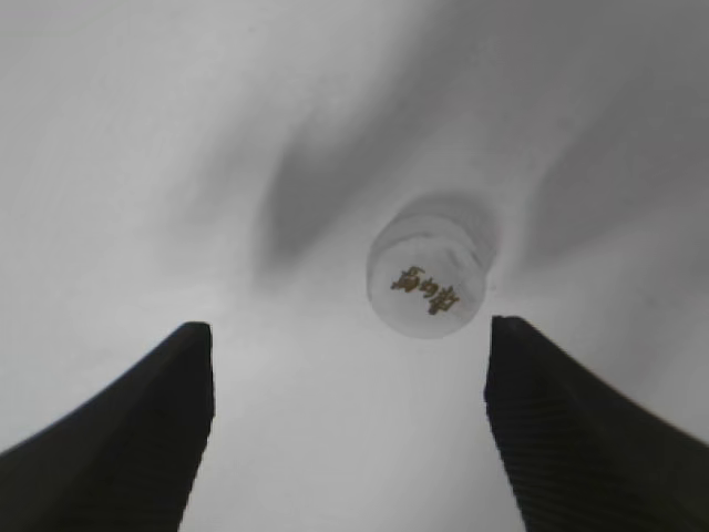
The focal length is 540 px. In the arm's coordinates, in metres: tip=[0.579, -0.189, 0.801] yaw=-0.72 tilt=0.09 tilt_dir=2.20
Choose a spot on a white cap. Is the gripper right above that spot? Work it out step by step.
White cap: at (429, 278)
Spot straight below the gripper: (357, 309)
Offset right in the picture ≈ 0.017 m
Offset up in the picture ≈ 0.019 m
Picture right, in the arm's axes = (cos(yaw), sin(yaw)) = (cos(-0.72), sin(-0.72)) = (0.752, -0.659)
Picture up, in the arm's axes = (-sin(yaw), cos(yaw)) = (0.659, 0.752)
Move = offset right * picture right + offset up * picture up = 0.017 * (0.752, -0.659) + 0.019 * (0.659, 0.752) = (0.025, 0.003) m
Goal = tip + move = (0.579, -0.189) + (0.025, 0.003) = (0.604, -0.186) m
Distance to move = sqrt(0.025^2 + 0.003^2) = 0.025 m
Lined up (within 0.02 m)? 0.025 >= 0.02, so no
